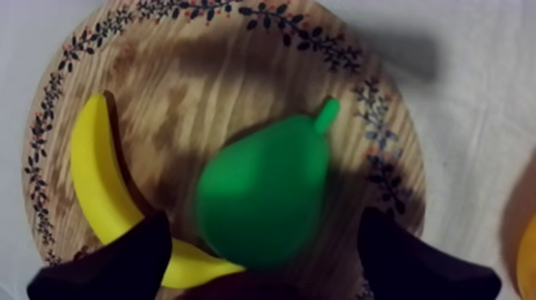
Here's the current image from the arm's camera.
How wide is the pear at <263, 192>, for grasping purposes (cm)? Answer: Somewhere near 5.8 centimetres.
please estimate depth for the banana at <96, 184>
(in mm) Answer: It's roughly 163 millimetres from the lens.
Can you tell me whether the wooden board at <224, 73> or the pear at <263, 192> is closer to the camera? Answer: The pear is closer.
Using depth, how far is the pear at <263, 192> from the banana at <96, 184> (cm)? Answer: 10.7 centimetres
